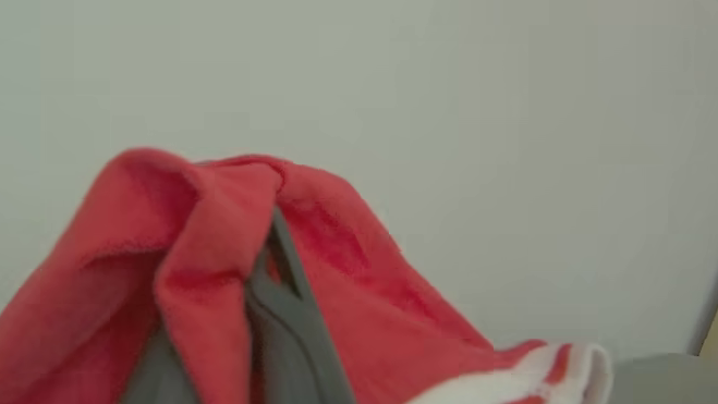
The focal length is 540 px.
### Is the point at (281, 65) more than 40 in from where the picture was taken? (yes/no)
No.

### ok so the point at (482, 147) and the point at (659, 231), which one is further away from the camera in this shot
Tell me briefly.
The point at (659, 231) lies farther out.

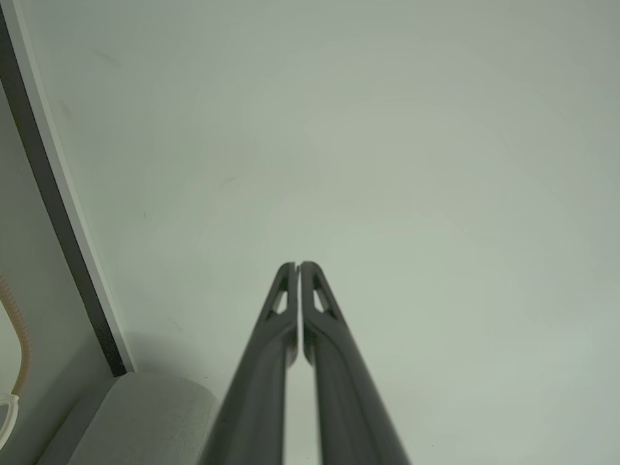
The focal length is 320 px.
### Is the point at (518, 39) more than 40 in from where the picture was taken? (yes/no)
No.

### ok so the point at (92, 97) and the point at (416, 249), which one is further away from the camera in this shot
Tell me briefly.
The point at (416, 249) lies farther out.

